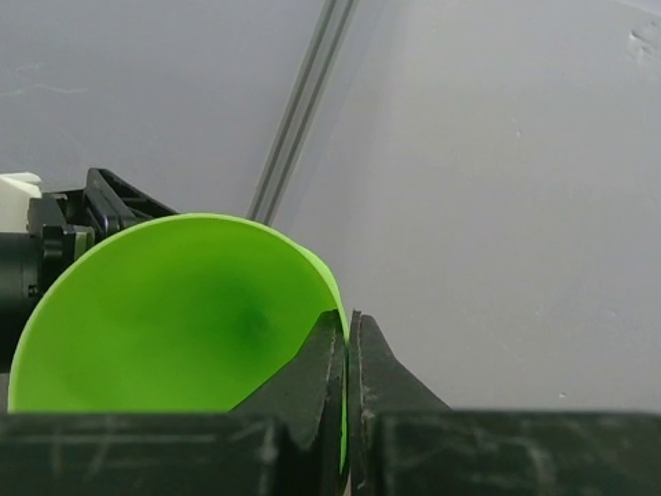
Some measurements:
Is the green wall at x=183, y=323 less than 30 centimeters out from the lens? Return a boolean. true
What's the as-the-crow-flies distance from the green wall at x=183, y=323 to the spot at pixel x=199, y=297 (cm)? Best guess: 1.0 centimeters.
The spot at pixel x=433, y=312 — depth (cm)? Approximately 63.9 centimeters.
